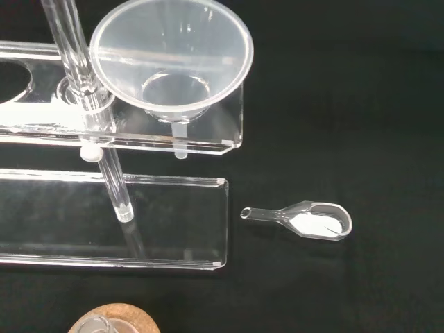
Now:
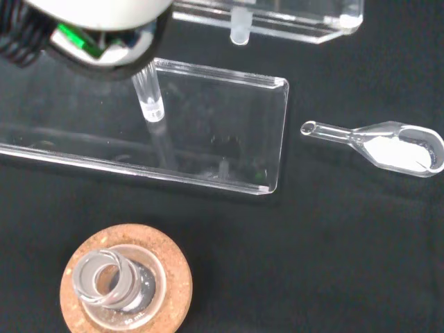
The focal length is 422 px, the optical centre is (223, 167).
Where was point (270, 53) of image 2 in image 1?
[212, 161]
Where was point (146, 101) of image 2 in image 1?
[118, 206]
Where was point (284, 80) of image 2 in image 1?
[224, 180]
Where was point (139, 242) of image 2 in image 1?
[120, 317]
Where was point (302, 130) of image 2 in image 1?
[241, 215]
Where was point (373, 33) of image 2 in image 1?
[286, 139]
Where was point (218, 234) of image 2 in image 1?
[183, 305]
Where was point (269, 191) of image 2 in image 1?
[221, 265]
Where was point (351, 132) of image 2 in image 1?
[277, 212]
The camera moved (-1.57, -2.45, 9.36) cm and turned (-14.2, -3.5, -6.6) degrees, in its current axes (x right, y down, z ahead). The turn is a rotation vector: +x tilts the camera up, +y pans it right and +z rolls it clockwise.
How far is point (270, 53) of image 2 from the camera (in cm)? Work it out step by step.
Same point in image 1: (212, 161)
Lens distortion: small
Corrected for the turn = (212, 161) rotated by (14.2, 3.5, 6.6) degrees = (245, 54)
Disparity in x = 245 - 270 = -25 px
Pixels from centre = 245 - 223 = 22 px
Depth = (focal length × move right - pixels from centre × move ahead) / disparity = (422 × (-1.57) - 22 × 9.36) / (-25) = (-662.54 - 205.92) / (-25) = -868.46 / (-25) = 34.7 cm
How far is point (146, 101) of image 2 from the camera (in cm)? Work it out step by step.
Same point in image 1: (118, 206)
Lens distortion: small
Corrected for the turn = (118, 206) rotated by (14.2, 3.5, 6.6) degrees = (146, 90)
Disparity in y = 90 - 101 = -11 px
Pixels from centre = 90 - 167 = -77 px
Depth = (focal length × move down - pixels from centre × move ahead) / disparity = (422 × (-2.45) - (-77) × 9.36) / (-11) = (-1033.9 - (-720.72)) / (-11) = -313.18 / (-11) = 28.5 cm
